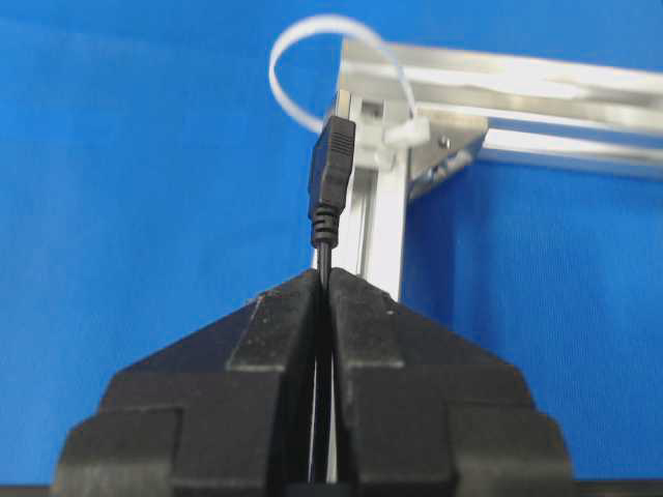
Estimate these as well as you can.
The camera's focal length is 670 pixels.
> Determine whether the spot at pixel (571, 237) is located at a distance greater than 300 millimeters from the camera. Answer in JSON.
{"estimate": false}
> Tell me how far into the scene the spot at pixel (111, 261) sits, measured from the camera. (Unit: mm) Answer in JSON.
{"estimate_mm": 240}
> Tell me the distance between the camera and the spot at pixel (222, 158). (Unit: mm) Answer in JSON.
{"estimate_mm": 263}
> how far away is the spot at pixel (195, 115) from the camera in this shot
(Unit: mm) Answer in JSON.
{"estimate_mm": 273}
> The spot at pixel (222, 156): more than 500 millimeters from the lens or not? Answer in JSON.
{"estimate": false}
